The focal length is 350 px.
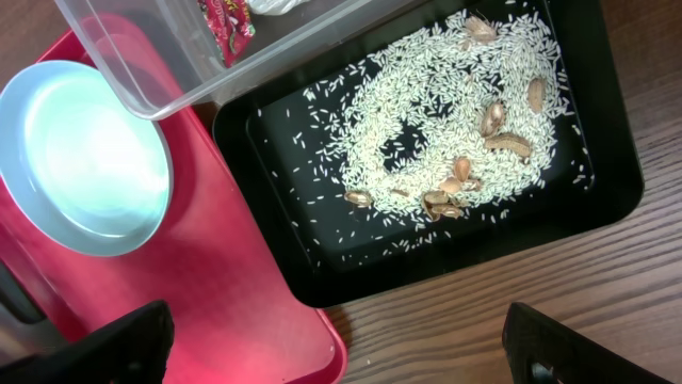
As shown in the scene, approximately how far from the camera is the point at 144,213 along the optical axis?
339 millimetres

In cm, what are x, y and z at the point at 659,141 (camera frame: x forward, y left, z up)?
(25.2, -23.6, 3.7)

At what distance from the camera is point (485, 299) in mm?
310

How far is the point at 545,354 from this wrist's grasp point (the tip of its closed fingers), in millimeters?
50

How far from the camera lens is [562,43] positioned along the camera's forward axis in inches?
9.55

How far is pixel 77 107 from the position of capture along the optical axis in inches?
12.65

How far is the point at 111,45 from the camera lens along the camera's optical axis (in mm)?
207

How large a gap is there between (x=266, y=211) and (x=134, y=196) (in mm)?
143

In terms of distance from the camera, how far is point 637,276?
0.281 metres

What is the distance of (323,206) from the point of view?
1.019 feet

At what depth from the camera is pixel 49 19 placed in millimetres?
309

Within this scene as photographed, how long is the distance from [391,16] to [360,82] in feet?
0.171

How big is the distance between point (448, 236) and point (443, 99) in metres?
0.115

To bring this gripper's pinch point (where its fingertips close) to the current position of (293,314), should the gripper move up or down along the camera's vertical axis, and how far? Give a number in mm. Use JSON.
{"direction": "down", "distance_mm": 89}

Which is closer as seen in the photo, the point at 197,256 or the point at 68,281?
the point at 197,256

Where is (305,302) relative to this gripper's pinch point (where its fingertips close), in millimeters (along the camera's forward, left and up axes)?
(202, 28, -61)

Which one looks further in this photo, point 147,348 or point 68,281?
point 68,281

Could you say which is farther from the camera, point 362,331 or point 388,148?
point 362,331

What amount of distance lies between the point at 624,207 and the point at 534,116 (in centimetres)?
8.9

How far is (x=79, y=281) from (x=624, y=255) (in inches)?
21.17

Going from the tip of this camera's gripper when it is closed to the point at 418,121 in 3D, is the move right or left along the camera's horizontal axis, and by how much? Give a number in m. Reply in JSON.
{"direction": "right", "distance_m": 0.064}

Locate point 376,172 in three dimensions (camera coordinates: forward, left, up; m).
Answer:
(0.293, -0.033, 0.016)

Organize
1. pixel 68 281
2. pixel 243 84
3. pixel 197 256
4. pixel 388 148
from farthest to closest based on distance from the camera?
pixel 68 281, pixel 197 256, pixel 388 148, pixel 243 84

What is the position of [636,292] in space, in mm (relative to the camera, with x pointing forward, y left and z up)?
(285, -249, -84)

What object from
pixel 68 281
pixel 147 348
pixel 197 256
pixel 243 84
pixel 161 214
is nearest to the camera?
pixel 147 348

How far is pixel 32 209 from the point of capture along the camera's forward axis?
352mm

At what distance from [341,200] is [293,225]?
5.2 cm
